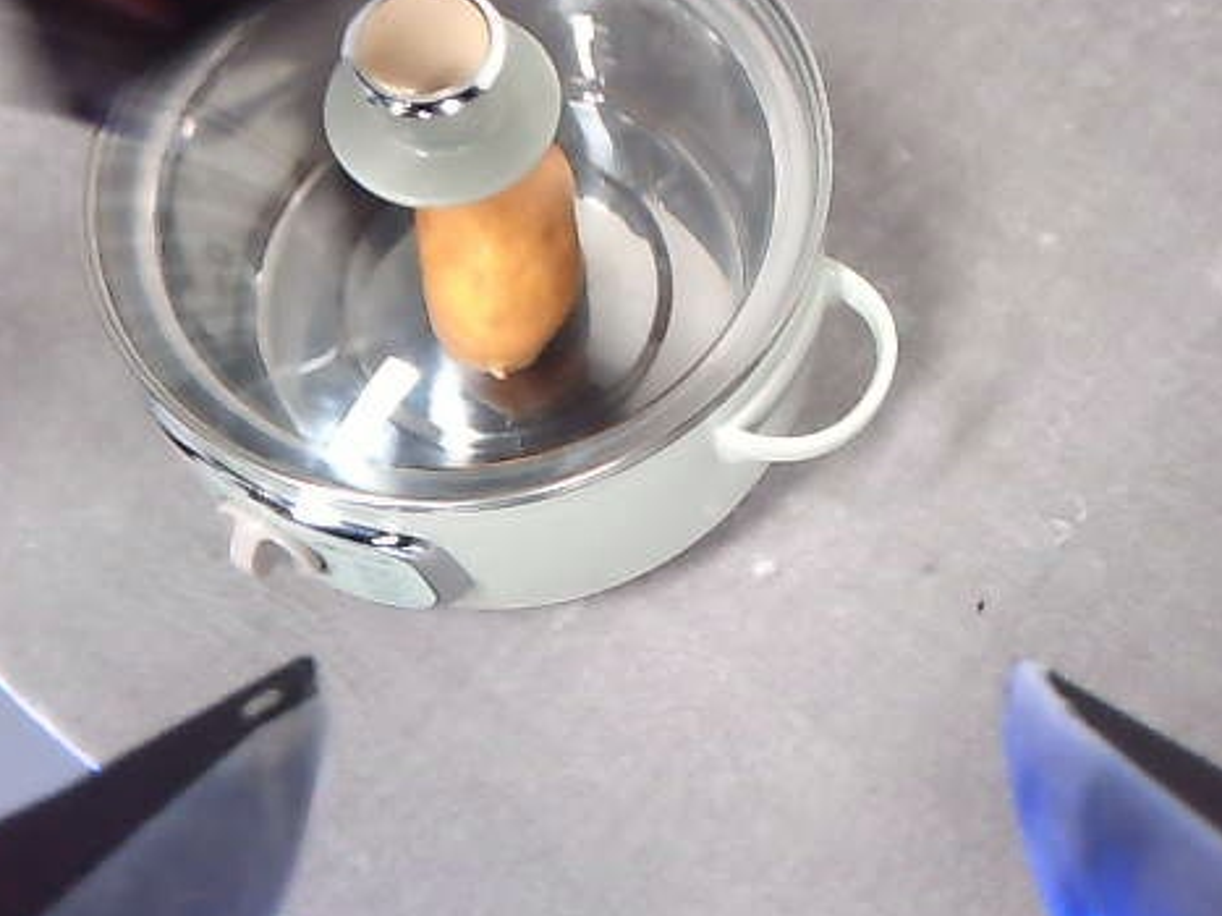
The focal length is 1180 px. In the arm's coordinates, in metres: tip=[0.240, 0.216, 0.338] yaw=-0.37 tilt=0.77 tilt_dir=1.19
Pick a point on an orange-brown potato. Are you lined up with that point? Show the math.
Orange-brown potato: pixel (503, 257)
Going straight down, the gripper lands at: (651, 875)
Offset right in the picture ≈ -0.054 m
Offset up in the picture ≈ 0.195 m
Picture right, in the arm's axes = (cos(yaw), sin(yaw)) = (cos(-0.37), sin(-0.37)) = (0.932, -0.362)
Picture up, in the arm's axes = (-sin(yaw), cos(yaw)) = (0.362, 0.932)
Move = offset right × picture right + offset up × picture up = -0.054 × (0.932, -0.362) + 0.195 × (0.362, 0.932) = (0.020, 0.201) m
New position = tip + move = (0.240, 0.216) + (0.020, 0.201) = (0.260, 0.417) m
Distance to move = √(0.020² + 0.201²) = 0.202 m
Lined up (within 0.02 m)? 0.202 ≥ 0.02, so no
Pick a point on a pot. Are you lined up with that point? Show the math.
Pot: pixel (571, 527)
Going straight down, the gripper lands at: (651, 875)
Offset right in the picture ≈ -0.027 m
Offset up in the picture ≈ 0.098 m
Picture right, in the arm's axes = (cos(yaw), sin(yaw)) = (cos(-0.37), sin(-0.37)) = (0.932, -0.362)
Picture up, in the arm's axes = (-sin(yaw), cos(yaw)) = (0.362, 0.932)
Move = offset right × picture right + offset up × picture up = -0.027 × (0.932, -0.362) + 0.098 × (0.362, 0.932) = (0.010, 0.101) m
New position = tip + move = (0.240, 0.216) + (0.010, 0.101) = (0.250, 0.317) m
Distance to move = √(0.010² + 0.101²) = 0.101 m
Lined up (within 0.02 m)? 0.101 ≥ 0.02, so no
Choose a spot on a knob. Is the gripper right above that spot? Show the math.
Knob: pixel (425, 85)
Going straight down, the gripper lands at: (651, 875)
Offset right in the picture ≈ -0.067 m
Offset up in the picture ≈ 0.194 m
Picture right, in the arm's axes = (cos(yaw), sin(yaw)) = (cos(-0.37), sin(-0.37)) = (0.932, -0.362)
Picture up, in the arm's axes = (-sin(yaw), cos(yaw)) = (0.362, 0.932)
Move = offset right × picture right + offset up × picture up = -0.067 × (0.932, -0.362) + 0.194 × (0.362, 0.932) = (0.008, 0.205) m
New position = tip + move = (0.240, 0.216) + (0.008, 0.205) = (0.248, 0.421) m
Distance to move = √(0.008² + 0.205²) = 0.205 m
Lined up (within 0.02 m)? 0.205 ≥ 0.02, so no
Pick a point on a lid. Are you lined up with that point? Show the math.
Lid: pixel (673, 71)
Going straight down, the gripper lands at: (651, 875)
Offset right in the picture ≈ 0.004 m
Offset up in the picture ≈ 0.270 m
Picture right, in the arm's axes = (cos(yaw), sin(yaw)) = (cos(-0.37), sin(-0.37)) = (0.932, -0.362)
Picture up, in the arm's axes = (-sin(yaw), cos(yaw)) = (0.362, 0.932)
Move = offset right × picture right + offset up × picture up = 0.004 × (0.932, -0.362) + 0.270 × (0.362, 0.932) = (0.101, 0.250) m
New position = tip + move = (0.240, 0.216) + (0.101, 0.250) = (0.341, 0.466) m
Distance to move = √(0.101² + 0.250²) = 0.270 m
Lined up (within 0.02 m)? 0.270 ≥ 0.02, so no
